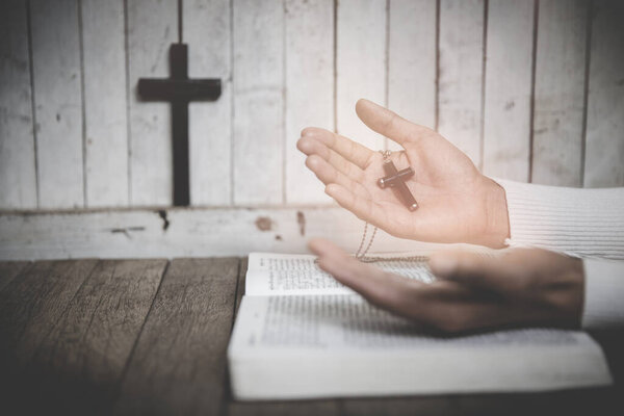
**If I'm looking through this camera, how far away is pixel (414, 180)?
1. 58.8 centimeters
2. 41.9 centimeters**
1

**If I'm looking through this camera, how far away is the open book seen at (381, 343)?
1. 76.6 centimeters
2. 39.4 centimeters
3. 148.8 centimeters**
2

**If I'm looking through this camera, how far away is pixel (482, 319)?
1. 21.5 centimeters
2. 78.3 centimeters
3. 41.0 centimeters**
3

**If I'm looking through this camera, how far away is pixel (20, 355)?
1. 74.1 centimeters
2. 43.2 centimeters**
2

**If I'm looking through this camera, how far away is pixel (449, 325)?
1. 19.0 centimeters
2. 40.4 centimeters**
2

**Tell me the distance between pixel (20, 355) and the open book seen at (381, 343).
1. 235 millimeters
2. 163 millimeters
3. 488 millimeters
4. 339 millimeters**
1

